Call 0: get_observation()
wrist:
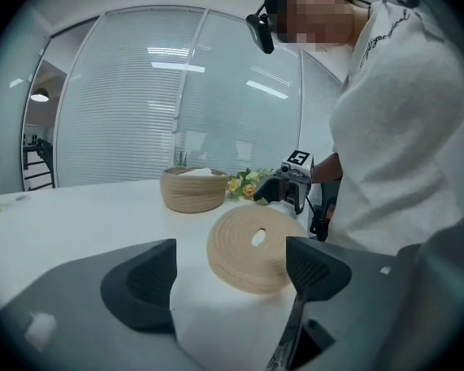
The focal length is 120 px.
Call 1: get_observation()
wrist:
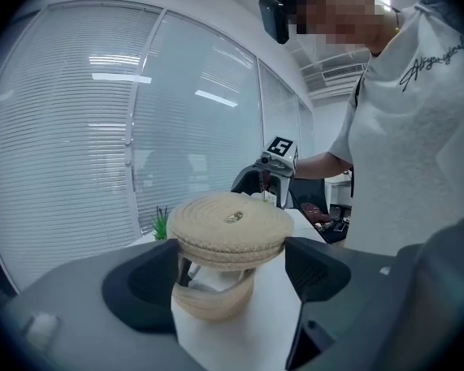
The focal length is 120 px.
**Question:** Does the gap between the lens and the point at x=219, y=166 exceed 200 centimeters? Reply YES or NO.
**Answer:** NO

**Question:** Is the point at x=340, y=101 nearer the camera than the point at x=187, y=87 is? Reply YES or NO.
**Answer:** NO

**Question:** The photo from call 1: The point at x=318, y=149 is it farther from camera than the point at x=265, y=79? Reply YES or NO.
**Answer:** YES

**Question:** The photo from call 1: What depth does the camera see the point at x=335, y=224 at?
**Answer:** Roughly 98.9 centimeters.

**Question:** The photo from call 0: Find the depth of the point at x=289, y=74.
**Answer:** 86.3 centimeters from the camera.

